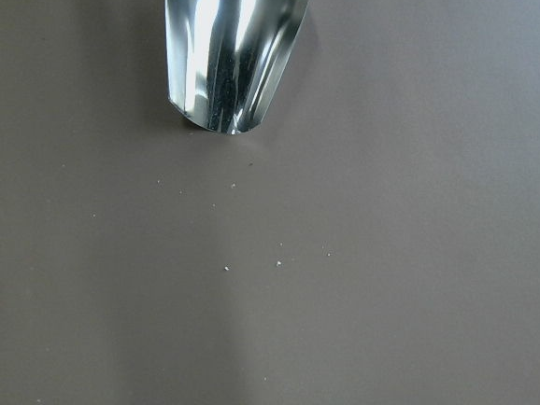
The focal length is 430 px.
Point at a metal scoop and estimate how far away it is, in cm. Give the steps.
Position in the image: (234, 41)
Opposite edges: (166, 45), (293, 45)
Size in the image = 293 - 166 = 127 px
Actual size: about 8.9 cm
Depth = focal length * actual size / size in the image = 430 * 8.9 / 127 = 30.1 cm
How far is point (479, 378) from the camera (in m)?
0.329
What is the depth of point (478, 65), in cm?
33.0
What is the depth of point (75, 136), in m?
0.324
